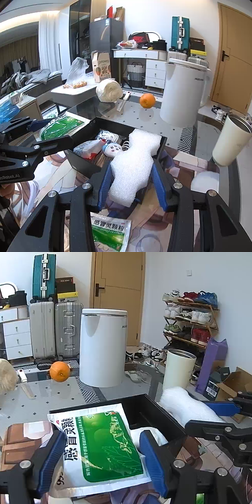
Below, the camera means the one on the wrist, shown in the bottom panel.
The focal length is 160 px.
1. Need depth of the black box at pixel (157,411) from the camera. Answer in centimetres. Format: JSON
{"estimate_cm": 26.0}
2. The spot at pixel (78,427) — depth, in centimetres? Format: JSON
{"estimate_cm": 11.0}
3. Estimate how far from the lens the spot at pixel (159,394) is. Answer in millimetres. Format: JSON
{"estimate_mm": 454}
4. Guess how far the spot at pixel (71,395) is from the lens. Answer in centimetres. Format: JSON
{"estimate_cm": 39.1}
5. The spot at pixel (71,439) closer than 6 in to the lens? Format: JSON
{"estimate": true}
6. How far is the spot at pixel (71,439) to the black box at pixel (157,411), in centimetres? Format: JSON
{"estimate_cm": 18.6}
